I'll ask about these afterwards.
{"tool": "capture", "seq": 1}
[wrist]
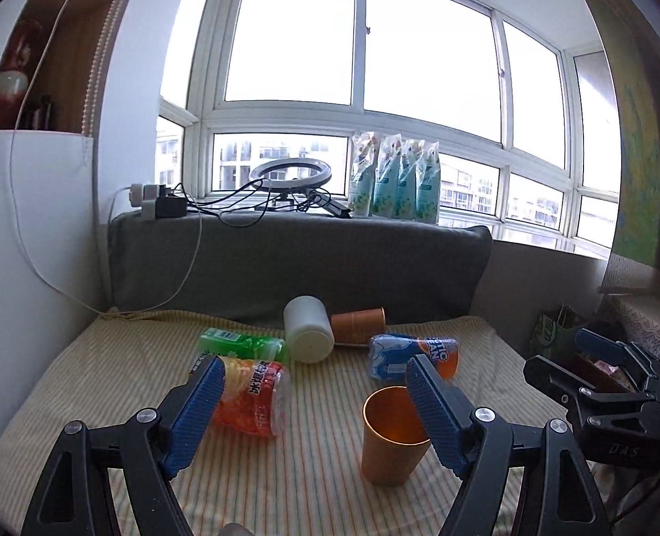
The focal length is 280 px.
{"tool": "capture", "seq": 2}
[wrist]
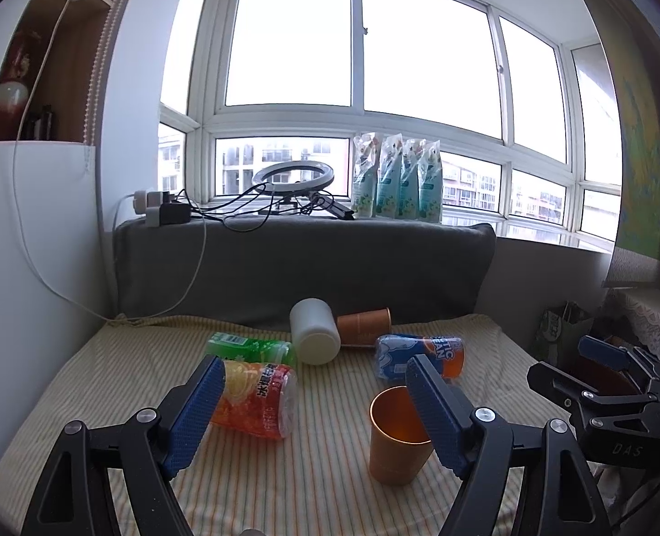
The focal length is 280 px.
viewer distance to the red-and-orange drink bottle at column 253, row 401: 23.7 cm
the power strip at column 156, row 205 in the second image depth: 48.4 cm
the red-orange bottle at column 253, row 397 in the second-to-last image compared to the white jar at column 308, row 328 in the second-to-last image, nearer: the red-orange bottle
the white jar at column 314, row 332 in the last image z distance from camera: 38.4 cm
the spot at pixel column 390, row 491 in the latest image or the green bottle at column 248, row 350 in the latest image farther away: the green bottle at column 248, row 350 in the latest image
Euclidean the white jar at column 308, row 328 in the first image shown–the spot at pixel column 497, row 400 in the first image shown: 29.9 cm
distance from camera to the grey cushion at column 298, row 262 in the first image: 52.4 cm
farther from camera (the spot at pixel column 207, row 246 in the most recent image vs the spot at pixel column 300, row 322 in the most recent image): the spot at pixel column 207, row 246 in the most recent image
